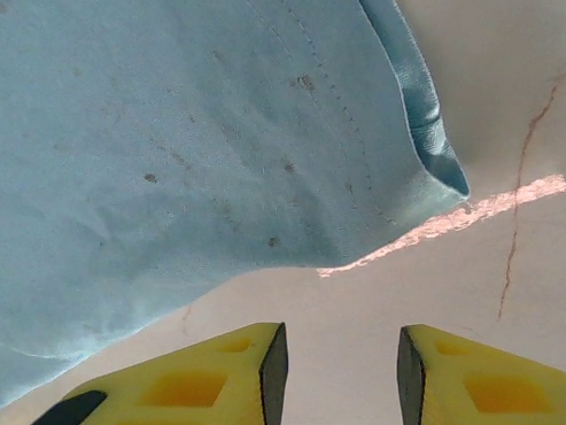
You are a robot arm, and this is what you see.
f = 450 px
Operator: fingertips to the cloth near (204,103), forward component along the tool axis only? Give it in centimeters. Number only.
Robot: 4.2
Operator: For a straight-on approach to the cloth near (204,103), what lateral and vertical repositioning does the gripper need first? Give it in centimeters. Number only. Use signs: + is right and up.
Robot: -3.5, 3.9
